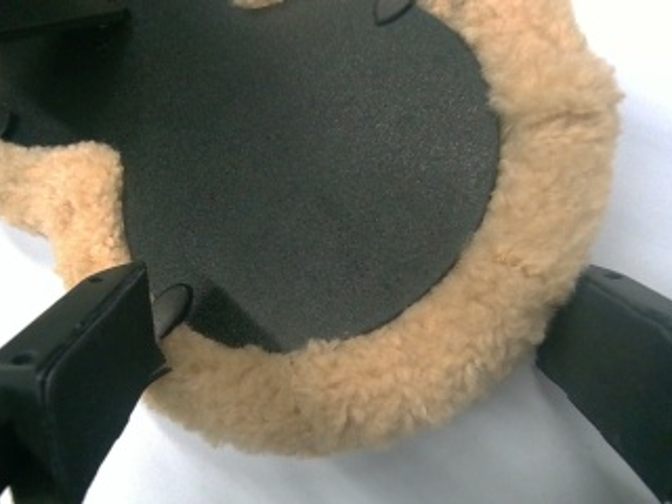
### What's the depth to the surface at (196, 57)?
It's roughly 109mm from the lens.

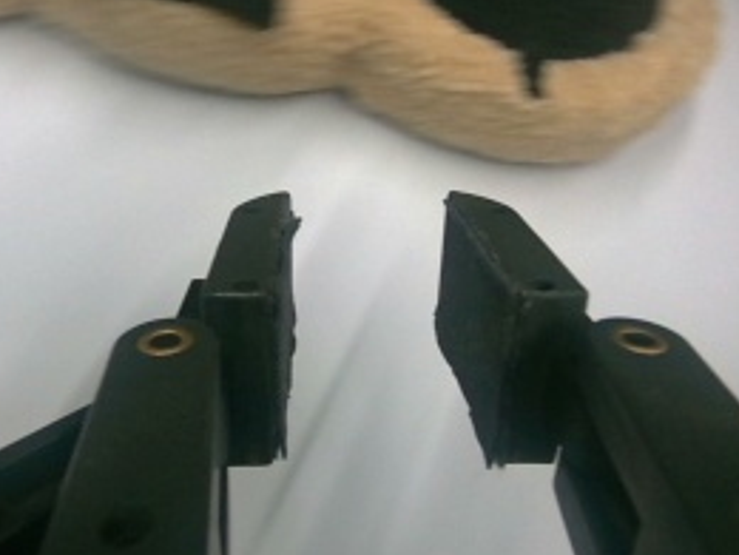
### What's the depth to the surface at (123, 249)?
It's roughly 146mm from the lens.

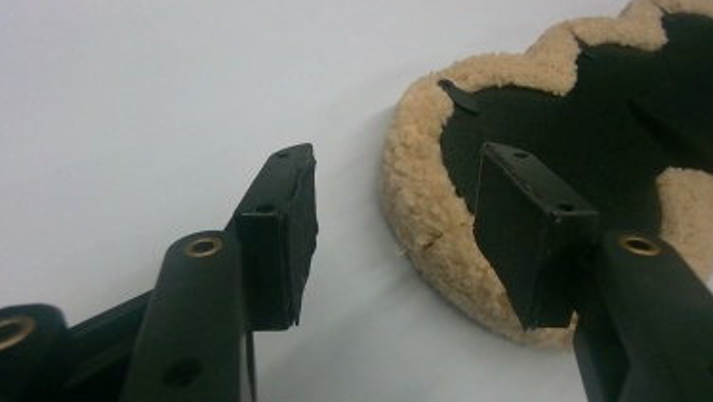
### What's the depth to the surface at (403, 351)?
It's roughly 136mm from the lens.

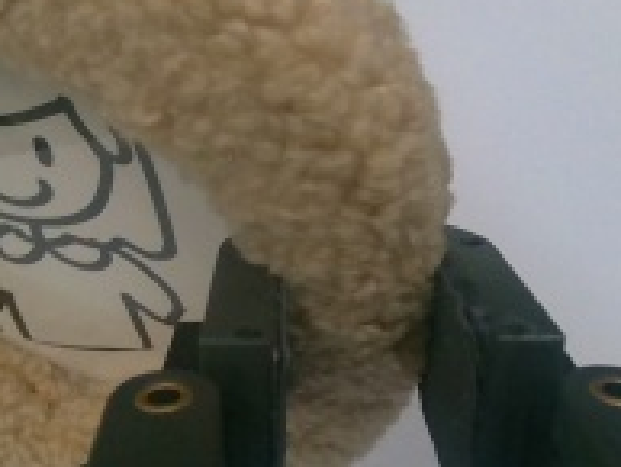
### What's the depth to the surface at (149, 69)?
It's roughly 76mm from the lens.

